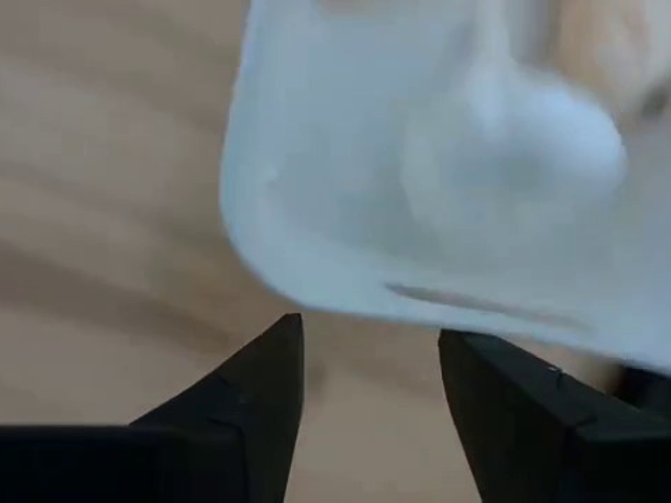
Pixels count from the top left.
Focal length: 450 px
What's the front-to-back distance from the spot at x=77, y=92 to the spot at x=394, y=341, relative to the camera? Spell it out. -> three centimetres
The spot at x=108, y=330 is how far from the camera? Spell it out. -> sixteen centimetres
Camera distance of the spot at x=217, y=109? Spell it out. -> sixteen centimetres
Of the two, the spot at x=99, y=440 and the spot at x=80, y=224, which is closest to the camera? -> the spot at x=99, y=440
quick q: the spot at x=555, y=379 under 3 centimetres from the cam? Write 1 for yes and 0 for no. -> 0
